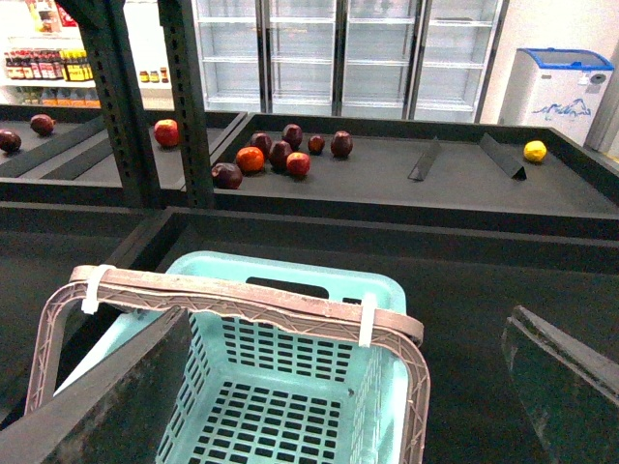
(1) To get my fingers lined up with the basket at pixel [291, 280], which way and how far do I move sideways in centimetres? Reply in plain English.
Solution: Approximately 3.0 cm left.
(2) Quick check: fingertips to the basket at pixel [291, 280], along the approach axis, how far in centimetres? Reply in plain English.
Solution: 31.0 cm or so.
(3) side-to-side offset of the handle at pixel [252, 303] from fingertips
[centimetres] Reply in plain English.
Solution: 4.7 cm left.
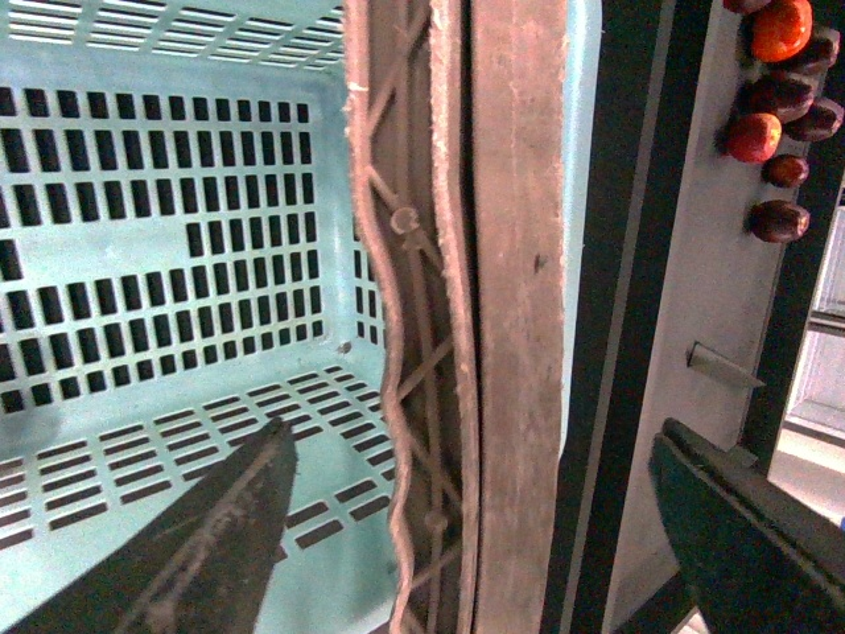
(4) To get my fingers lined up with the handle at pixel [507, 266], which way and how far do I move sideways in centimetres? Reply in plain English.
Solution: Approximately 0.4 cm right.
